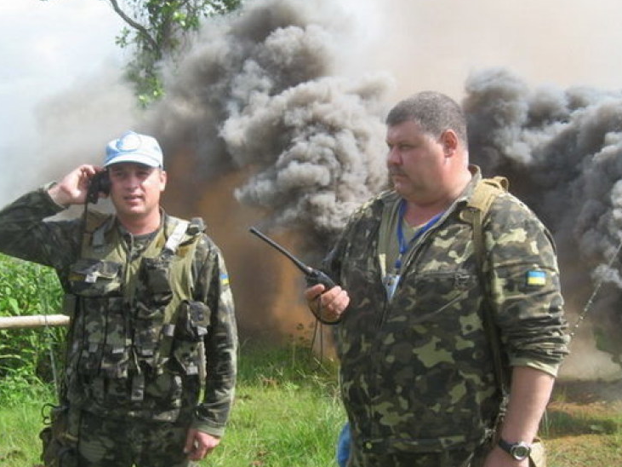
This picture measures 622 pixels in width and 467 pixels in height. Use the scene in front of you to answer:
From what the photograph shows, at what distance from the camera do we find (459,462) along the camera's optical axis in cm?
238

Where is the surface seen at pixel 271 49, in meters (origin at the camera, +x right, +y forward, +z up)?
(-0.58, 11.30, 2.70)

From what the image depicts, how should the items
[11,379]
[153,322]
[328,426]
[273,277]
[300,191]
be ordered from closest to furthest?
1. [153,322]
2. [328,426]
3. [11,379]
4. [300,191]
5. [273,277]

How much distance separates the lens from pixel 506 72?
10500 mm

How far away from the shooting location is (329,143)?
10.2m

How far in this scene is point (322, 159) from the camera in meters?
10.1

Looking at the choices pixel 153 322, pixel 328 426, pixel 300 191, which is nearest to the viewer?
pixel 153 322

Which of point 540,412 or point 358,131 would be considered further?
point 358,131

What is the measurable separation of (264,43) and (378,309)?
31.6 ft

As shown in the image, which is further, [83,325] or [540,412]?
[83,325]

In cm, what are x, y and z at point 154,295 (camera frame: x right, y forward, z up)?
(-60, 293, -24)

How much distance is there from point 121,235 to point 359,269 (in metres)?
1.05

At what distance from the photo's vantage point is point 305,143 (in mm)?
10272

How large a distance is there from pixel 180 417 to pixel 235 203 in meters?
9.15

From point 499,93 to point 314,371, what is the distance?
4643 mm

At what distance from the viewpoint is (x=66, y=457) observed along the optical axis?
2927 mm

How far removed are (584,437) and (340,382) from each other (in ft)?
13.2

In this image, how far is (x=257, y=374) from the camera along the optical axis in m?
7.99

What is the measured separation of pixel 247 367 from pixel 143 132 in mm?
5756

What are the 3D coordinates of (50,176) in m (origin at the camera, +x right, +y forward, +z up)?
(-4.82, 14.19, 1.05)

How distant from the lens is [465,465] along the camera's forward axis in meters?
2.38

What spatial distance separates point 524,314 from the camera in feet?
7.30

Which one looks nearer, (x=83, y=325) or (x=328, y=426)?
(x=83, y=325)
